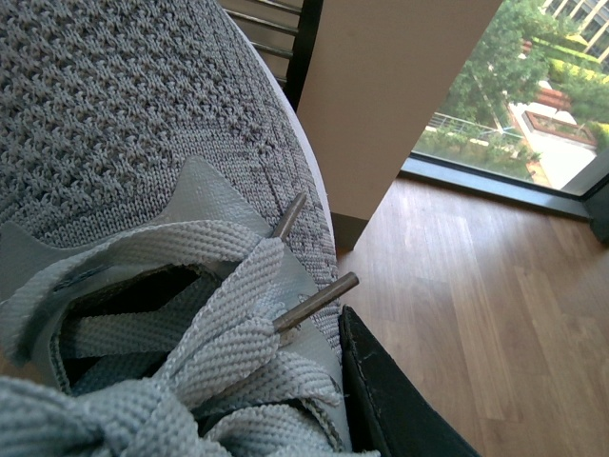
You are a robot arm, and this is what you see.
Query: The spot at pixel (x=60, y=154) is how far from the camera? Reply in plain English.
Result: Judging by eye, the spot at pixel (x=60, y=154) is 8.5 cm from the camera.
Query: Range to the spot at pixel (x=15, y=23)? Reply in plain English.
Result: The estimated depth of the spot at pixel (x=15, y=23) from the camera is 9.0 cm.
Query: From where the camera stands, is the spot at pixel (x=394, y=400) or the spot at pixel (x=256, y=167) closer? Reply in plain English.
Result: Between the spot at pixel (x=394, y=400) and the spot at pixel (x=256, y=167), the one closer to the camera is the spot at pixel (x=394, y=400).
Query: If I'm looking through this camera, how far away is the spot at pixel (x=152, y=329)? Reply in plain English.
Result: The spot at pixel (x=152, y=329) has a depth from the camera of 7.3 cm.
